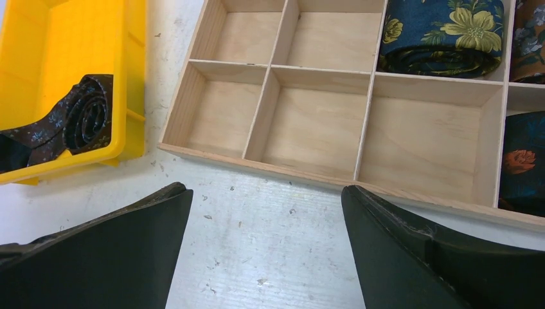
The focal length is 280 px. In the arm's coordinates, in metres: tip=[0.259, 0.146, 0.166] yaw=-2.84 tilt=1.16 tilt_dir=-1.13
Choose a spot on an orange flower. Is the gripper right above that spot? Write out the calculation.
Orange flower: pixel (524, 167)
Going straight down, the gripper lands at: (312, 209)
Gap right in the picture ~ 0.177 m
Gap up in the picture ~ 0.026 m
Picture right, in the arm's axes = (cos(yaw), sin(yaw)) = (cos(-2.84), sin(-2.84)) = (-0.955, -0.297)
Picture up, in the arm's axes = (-sin(yaw), cos(yaw)) = (0.297, -0.955)
Move = gap right * picture right + gap up * picture up = 0.177 * (-0.955, -0.297) + 0.026 * (0.297, -0.955) = (-0.161, -0.077) m
New position = tip + move = (0.259, 0.146) + (-0.161, -0.077) = (0.098, 0.069) m
Length of the move = sqrt((-0.161)**2 + (-0.077)**2) = 0.178 m
Lined up (within 0.02 m)? 0.178 >= 0.02, so no
